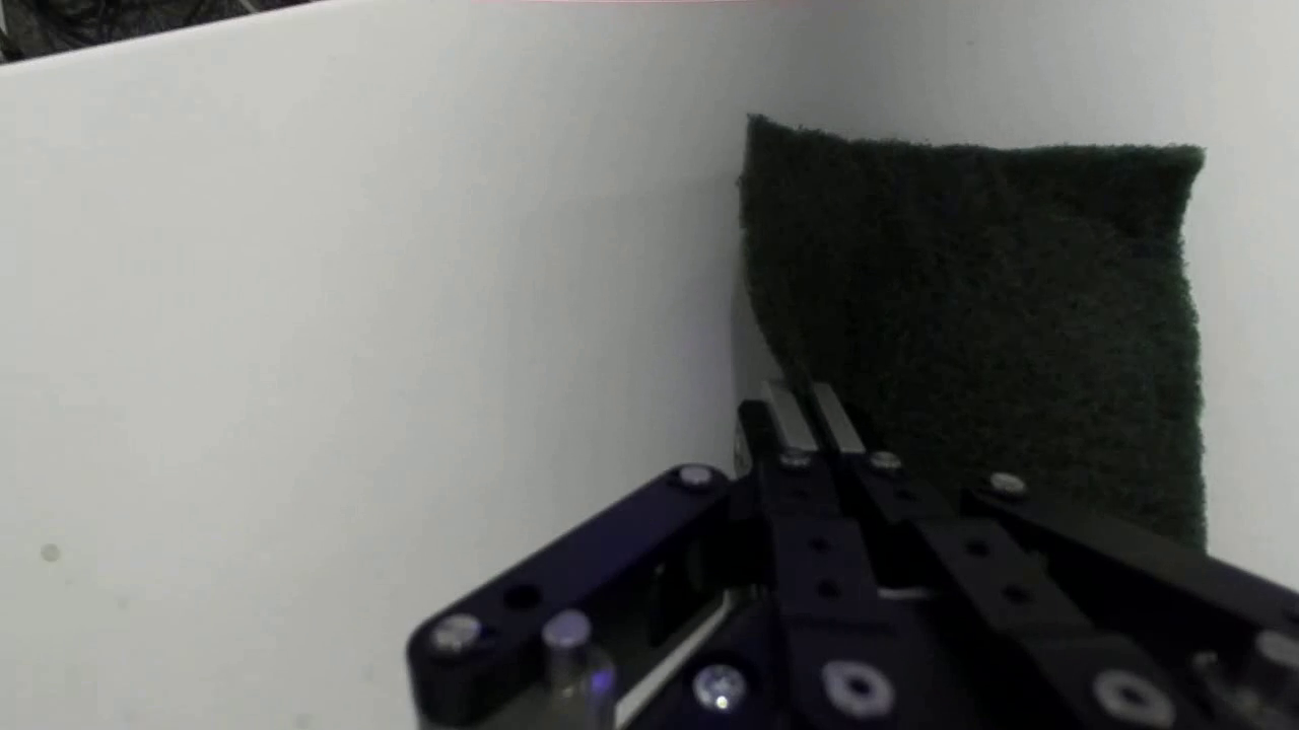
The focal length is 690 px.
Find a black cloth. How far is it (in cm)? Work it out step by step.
Position in the image: (995, 304)
Endpoints: (755, 317), (1200, 348)
Apparent span = √((1200 - 755)² + (348 - 317)²) = 446 px
Real span ≈ 11.3 cm
Distance = focal length · real span / apparent span = 690 · 11.3 / 446 = 17.5 cm
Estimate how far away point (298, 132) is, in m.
0.185
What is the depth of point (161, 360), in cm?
18.3
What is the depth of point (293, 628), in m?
0.179
